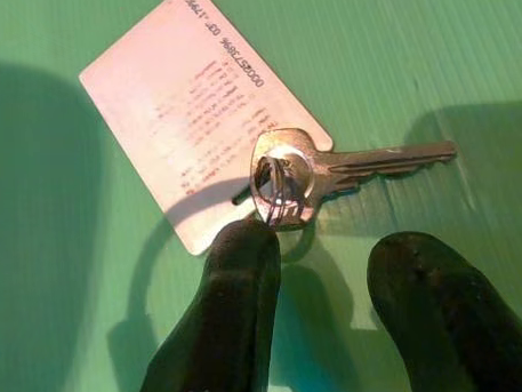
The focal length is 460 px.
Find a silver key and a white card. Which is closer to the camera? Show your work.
Silver key: pixel (295, 176), depth ≈ 11.6 cm
White card: pixel (183, 90), depth ≈ 13.9 cm
Comparison: 11.6 < 13.9
Closer: silver key
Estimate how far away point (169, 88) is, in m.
0.140
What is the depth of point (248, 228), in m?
0.100
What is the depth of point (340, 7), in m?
0.135
